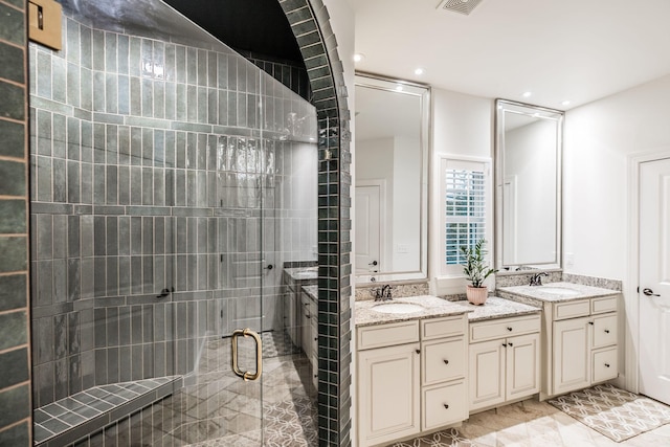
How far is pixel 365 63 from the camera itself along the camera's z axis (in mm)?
2299

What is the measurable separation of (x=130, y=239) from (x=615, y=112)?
4187 mm

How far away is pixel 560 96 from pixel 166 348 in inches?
156

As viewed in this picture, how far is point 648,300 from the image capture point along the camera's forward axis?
8.64 feet

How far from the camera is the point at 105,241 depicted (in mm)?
1629

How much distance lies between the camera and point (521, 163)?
3043 millimetres

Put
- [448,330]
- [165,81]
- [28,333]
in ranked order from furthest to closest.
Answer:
[448,330] → [165,81] → [28,333]

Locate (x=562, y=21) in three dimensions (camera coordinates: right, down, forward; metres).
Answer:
(1.41, -1.25, 1.84)

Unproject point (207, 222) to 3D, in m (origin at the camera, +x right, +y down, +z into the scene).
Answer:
(-0.77, -0.01, 1.80)

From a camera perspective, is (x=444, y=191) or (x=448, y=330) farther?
(x=444, y=191)

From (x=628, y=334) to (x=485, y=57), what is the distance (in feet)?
9.30

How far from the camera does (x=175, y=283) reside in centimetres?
181

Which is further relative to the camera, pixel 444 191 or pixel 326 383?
pixel 444 191

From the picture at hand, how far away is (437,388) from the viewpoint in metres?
2.05

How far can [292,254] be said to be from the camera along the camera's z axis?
195 cm

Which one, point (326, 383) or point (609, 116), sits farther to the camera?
point (609, 116)

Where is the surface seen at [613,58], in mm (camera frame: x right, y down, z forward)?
(2117, -1255, 2260)

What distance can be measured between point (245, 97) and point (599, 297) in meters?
3.39

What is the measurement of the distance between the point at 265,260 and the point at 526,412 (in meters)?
2.43

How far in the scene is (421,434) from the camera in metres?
2.12

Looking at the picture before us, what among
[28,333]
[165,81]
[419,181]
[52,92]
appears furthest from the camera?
[419,181]

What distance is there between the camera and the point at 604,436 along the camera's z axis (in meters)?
2.14

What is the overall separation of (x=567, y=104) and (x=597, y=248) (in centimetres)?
151
